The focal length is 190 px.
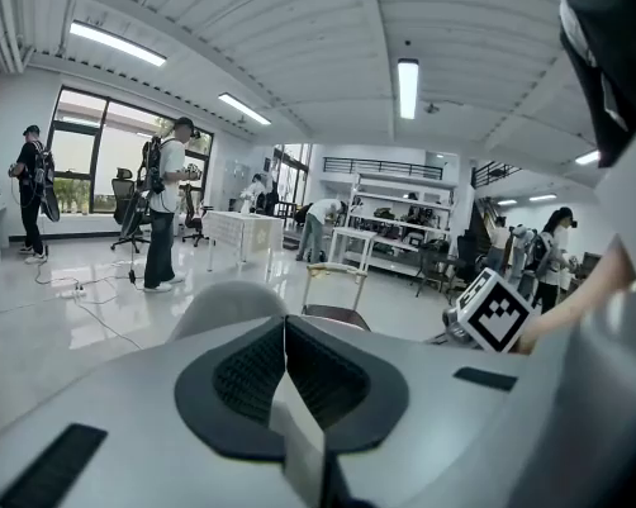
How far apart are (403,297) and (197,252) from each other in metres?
3.227

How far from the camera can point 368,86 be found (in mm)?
2034

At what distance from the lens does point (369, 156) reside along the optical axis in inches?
188.33

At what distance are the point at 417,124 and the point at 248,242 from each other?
3.541 m

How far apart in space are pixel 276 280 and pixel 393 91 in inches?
114.39

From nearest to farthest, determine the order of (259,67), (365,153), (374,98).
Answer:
(259,67), (374,98), (365,153)

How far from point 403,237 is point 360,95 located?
262.9cm

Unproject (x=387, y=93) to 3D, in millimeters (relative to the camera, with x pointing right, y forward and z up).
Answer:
(964, 1904, 1979)

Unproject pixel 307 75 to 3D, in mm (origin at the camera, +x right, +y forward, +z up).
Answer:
(-48, 1916, 2374)

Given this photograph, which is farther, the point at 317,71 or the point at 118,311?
the point at 317,71

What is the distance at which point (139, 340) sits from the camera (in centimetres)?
90.9

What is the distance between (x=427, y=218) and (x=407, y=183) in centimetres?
78.1

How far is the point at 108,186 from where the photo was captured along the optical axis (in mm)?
1981

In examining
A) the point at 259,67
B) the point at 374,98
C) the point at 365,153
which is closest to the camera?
the point at 259,67

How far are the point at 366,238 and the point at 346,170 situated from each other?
2.906 meters

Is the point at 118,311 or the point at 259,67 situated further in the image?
the point at 259,67

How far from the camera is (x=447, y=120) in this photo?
8.227 ft

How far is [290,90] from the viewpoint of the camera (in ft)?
7.562

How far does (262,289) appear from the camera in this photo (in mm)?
549

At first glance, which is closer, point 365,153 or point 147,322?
point 147,322

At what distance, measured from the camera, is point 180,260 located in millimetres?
2220

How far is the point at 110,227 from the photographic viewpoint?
207.3cm

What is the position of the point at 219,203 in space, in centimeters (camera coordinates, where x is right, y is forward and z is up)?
(-219.1, 380.3, 111.8)
